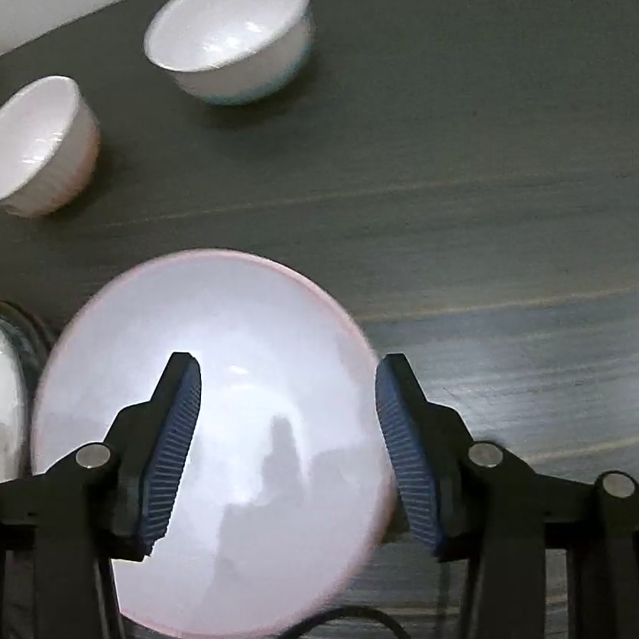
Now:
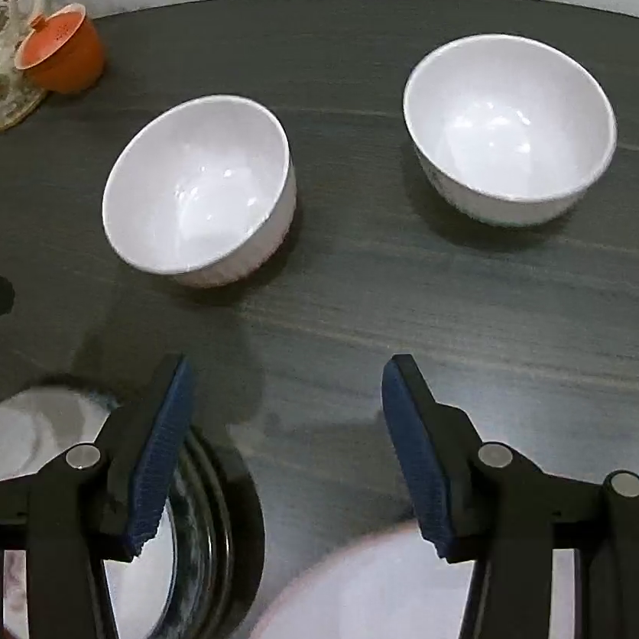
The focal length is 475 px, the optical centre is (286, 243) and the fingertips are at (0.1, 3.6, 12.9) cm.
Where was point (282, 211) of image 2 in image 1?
[78, 138]
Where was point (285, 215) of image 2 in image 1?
[83, 142]
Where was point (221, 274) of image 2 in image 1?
[47, 192]
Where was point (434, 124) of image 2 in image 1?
[186, 48]
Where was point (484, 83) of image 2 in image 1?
[225, 7]
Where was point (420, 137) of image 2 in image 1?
[163, 58]
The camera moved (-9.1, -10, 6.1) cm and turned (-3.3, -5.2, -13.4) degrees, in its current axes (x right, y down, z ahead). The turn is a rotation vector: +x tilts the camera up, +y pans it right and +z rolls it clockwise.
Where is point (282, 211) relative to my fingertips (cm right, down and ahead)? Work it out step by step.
In image 1: (78, 138)
Lens distortion: too large to triangulate
Depth by eye ≈ 23.3 cm
Right of the camera = (x − centre x) × depth ÷ focal length = (282 − 286) × 23.3 ÷ 475 = -0.2 cm
Down from the camera = (y − centre y) × depth ÷ focal length = (211 − 243) × 23.3 ÷ 475 = -1.6 cm
Offset = (right, down, depth) − fingertips = (-0.2, -1.6, 23.3) − (0.1, 3.6, 12.9) = (-0.3, -5.2, 10.4) cm
Would closing now pinch that exact spot? no
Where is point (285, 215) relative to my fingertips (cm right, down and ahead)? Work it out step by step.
In image 1: (83, 142)
Lens distortion: too large to triangulate
Depth by eye ≈ 24.0 cm
Right of the camera = (x − centre x) × depth ÷ focal length = (285 − 286) × 24.0 ÷ 475 = -0.1 cm
Down from the camera = (y − centre y) × depth ÷ focal length = (215 − 243) × 24.0 ÷ 475 = -1.4 cm
Offset = (right, down, depth) − fingertips = (-0.1, -1.4, 24.0) − (0.1, 3.6, 12.9) = (-0.2, -5.0, 11.1) cm
Would closing now pinch that exact spot? no
